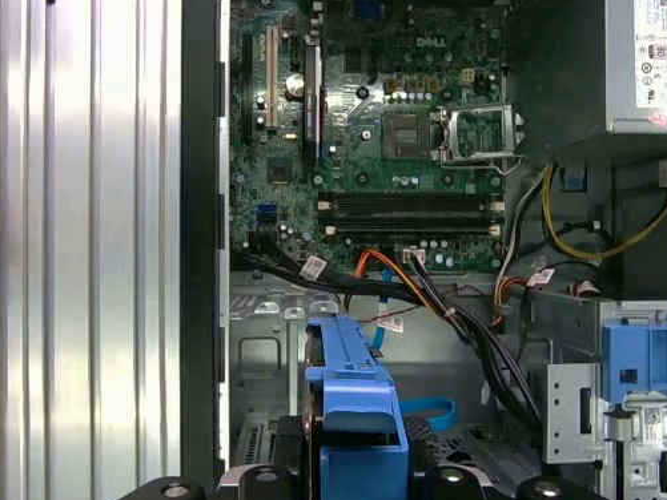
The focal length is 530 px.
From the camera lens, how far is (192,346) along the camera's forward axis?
0.294 meters

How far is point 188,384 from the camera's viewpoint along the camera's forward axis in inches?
11.58

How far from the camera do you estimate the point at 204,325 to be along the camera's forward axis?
0.968 feet

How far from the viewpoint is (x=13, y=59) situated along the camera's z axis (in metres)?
0.451

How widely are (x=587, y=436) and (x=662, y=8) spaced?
272 mm

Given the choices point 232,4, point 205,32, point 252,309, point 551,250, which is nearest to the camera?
point 205,32

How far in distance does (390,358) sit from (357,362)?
0.327 m

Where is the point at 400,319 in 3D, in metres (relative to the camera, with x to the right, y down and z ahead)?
(0.053, 0.055, 0.424)

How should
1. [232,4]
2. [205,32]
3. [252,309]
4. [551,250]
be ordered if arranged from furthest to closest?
1. [551,250]
2. [232,4]
3. [252,309]
4. [205,32]

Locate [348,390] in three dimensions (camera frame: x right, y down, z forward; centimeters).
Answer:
(0.4, 3.6, 13.6)

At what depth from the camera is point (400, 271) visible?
1.362 ft

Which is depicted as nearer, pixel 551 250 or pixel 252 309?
pixel 252 309

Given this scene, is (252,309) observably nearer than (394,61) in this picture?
Yes

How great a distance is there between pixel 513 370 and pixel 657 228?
0.168 meters

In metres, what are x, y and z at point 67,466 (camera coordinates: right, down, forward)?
(-0.236, 0.192, 0.460)

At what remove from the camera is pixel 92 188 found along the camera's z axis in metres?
0.459

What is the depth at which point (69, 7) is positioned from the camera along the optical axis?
45.5cm

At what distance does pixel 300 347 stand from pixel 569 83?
0.298 m

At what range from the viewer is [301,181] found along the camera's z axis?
455 mm

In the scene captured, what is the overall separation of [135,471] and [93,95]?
33.8 centimetres

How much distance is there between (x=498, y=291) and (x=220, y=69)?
0.293 m

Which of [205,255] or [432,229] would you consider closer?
[205,255]

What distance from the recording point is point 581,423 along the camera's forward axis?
327 millimetres
